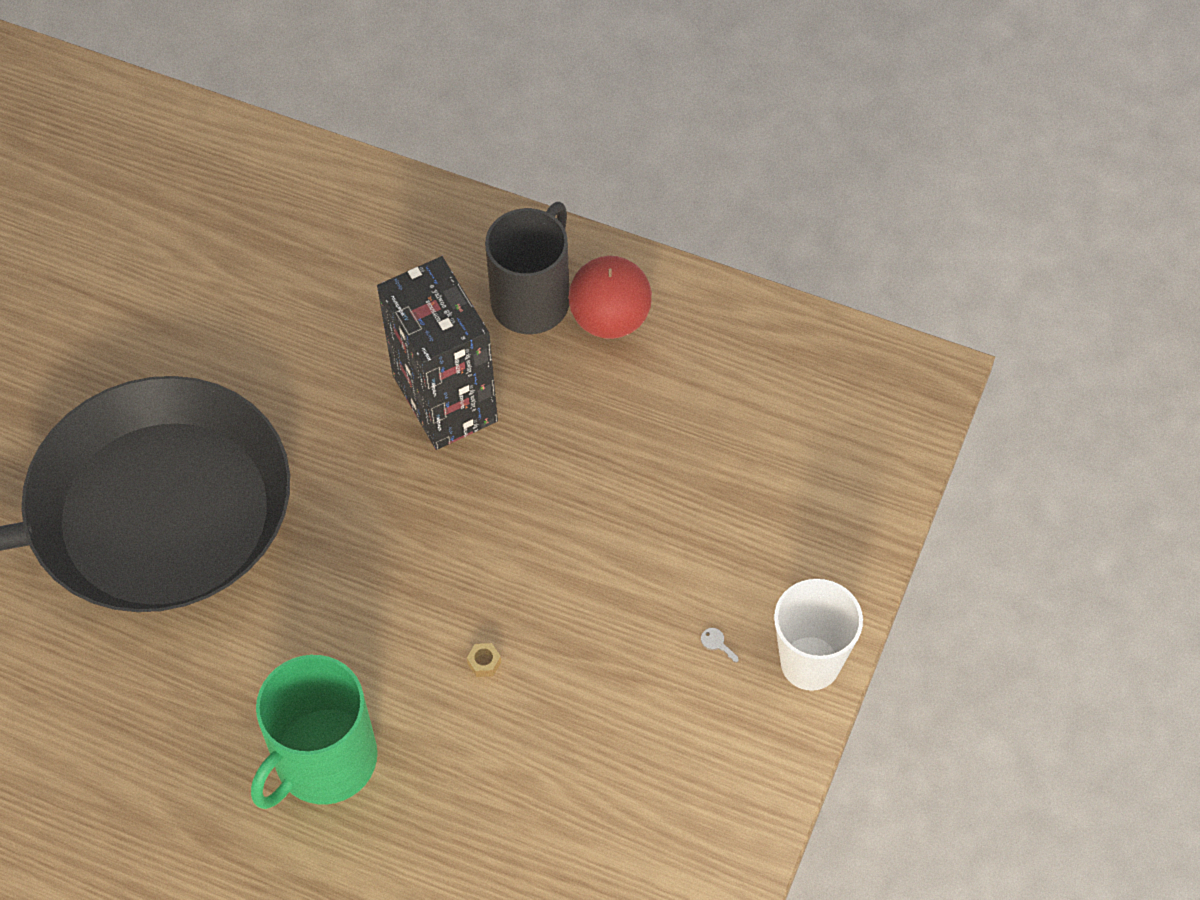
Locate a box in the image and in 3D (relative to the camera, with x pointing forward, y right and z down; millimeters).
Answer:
(439, 352), at (1919, -139, -84)

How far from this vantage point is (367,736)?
6.035 ft

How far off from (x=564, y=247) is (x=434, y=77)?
4.276ft

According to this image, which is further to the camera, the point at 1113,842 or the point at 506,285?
the point at 1113,842

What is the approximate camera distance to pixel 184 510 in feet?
6.619

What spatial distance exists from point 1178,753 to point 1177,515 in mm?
335

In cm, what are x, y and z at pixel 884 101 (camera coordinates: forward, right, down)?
(324.4, 41.7, -51.0)

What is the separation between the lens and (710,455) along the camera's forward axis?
2.045m

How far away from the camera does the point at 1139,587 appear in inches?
112.44

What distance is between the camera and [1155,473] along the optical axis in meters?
2.938

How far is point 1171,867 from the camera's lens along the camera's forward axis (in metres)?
2.673

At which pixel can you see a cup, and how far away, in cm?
(816, 631), 194.1 cm

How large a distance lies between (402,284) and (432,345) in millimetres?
70

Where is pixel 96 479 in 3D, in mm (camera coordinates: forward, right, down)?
(2034, -462, 27)

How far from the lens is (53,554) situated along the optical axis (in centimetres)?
197.4

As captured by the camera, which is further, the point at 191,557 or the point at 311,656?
the point at 191,557

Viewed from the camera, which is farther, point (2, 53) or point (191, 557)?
point (2, 53)

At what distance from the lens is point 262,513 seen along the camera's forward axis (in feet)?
6.611

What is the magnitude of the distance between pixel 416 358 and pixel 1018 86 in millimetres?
1599
